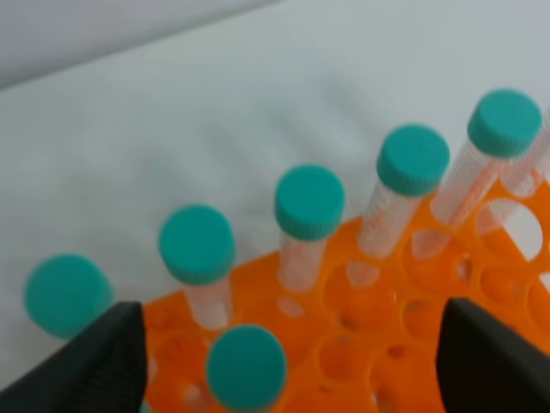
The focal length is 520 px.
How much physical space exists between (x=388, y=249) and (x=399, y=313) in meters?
0.026

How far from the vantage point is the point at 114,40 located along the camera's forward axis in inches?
13.70

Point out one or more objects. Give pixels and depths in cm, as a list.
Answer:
- test tube rack (412, 301): 21.3 cm

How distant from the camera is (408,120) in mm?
332

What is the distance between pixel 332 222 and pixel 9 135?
244mm

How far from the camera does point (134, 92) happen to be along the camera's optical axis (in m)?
0.332

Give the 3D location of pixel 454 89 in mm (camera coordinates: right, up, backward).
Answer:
(115, 79, -346)

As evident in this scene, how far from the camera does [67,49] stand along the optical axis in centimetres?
33.6

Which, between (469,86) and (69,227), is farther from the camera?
(469,86)

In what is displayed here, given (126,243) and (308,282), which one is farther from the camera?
(126,243)

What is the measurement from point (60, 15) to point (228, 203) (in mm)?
152

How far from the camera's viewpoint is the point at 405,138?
0.541 feet

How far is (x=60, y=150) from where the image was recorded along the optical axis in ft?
1.016

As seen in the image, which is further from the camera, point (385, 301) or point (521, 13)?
point (521, 13)

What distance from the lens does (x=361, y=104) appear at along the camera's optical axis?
0.337 metres

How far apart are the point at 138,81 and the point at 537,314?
0.861ft

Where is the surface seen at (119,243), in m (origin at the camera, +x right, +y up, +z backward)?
(-0.087, -0.018, -0.284)

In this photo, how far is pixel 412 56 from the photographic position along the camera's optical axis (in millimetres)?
358
